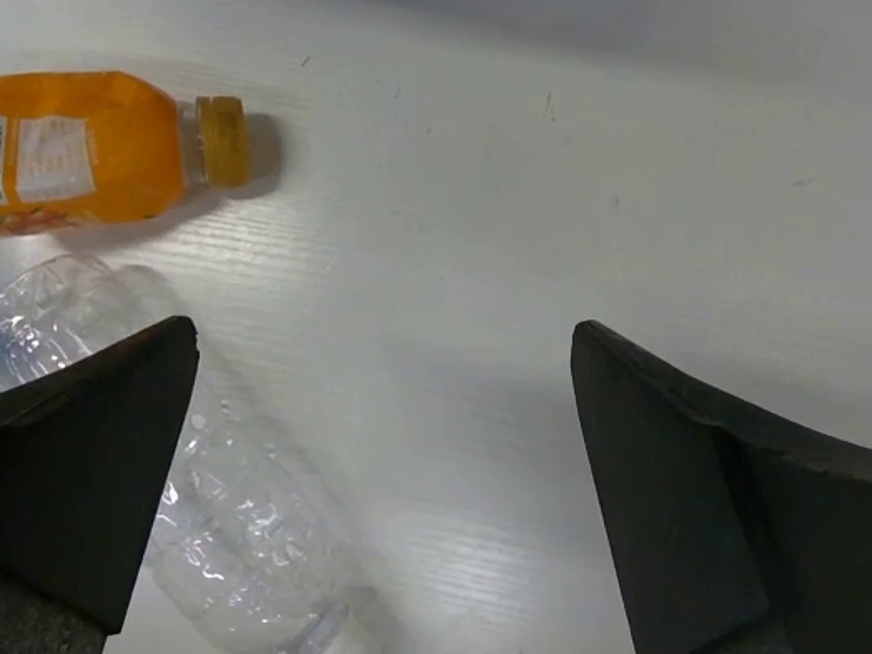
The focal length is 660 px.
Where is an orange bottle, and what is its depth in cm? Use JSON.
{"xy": [34, 153], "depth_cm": 24.4}
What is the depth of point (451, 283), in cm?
30.2
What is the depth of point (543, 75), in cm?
30.6
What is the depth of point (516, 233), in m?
0.303
